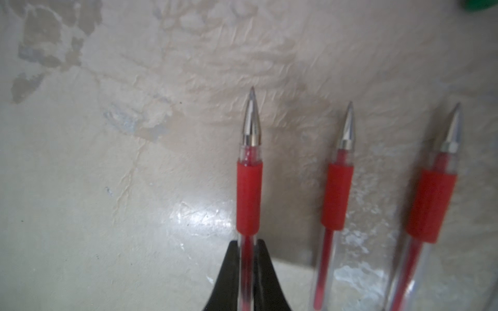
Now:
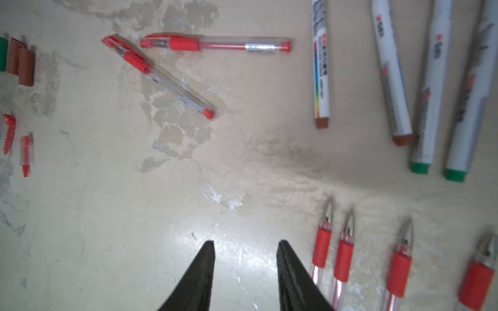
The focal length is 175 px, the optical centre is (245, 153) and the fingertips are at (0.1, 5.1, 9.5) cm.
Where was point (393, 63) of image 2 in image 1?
out of view
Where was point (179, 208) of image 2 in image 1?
[81, 153]
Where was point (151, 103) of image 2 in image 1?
out of view
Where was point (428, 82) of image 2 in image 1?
out of view
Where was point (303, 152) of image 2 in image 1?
[259, 12]
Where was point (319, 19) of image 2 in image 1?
out of view
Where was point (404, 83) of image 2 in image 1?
out of view
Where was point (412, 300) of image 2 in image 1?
[446, 245]
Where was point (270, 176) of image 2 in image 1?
[209, 71]
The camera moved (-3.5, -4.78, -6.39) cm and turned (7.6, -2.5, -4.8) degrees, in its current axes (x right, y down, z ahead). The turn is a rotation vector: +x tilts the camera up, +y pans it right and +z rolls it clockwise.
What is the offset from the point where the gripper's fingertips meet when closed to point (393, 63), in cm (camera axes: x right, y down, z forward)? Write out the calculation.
In image 1: out of view, so can't triangulate
Estimated depth ≈ 12.7 cm
Right of the camera ≈ 10.8 cm
Down from the camera ≈ -6.2 cm
From the fingertips = (right, down, depth) - fingertips = (10.8, -6.2, 12.7) - (0.1, 5.1, 9.5) = (10.7, -11.3, 3.2) cm
Between the fingers? no
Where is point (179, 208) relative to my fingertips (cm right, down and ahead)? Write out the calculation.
In image 1: (81, 153)
Lens distortion: small
Without the rotation = (81, 153) rotated by (-7.6, 2.5, 4.8) degrees = (94, 163)
Shift in x = 94 - 179 = -85 px
Pixels from centre = 94 - 245 = -151 px
Depth = (focal length · move right - pixels from centre · move ahead) / shift = (175 · (-3.5) - (-151) · (-6.39)) / (-85) = (-612.5 - 964.89) / (-85) = -1577.39 / (-85) = 18.6 cm
Right of the camera ≈ -7.0 cm
Down from the camera ≈ 5.4 cm
From the fingertips = (right, down, depth) - fingertips = (-7.0, 5.4, 18.6) - (0.1, 5.1, 9.5) = (-7.1, 0.3, 9.1) cm
Between the fingers? no
